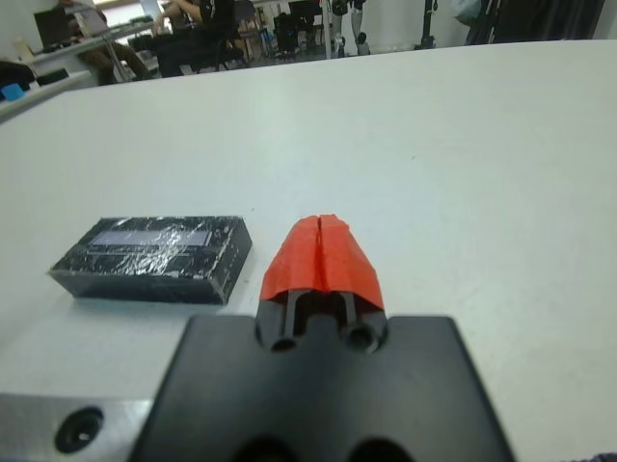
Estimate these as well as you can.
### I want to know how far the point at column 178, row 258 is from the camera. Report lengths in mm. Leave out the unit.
168

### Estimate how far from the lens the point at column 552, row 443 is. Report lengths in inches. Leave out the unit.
3.9

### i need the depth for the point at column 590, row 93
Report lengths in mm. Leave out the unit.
311

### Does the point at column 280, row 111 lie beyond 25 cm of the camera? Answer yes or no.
yes

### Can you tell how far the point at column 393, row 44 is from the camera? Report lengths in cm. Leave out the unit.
274.3

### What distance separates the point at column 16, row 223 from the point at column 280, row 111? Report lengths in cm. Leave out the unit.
31.9

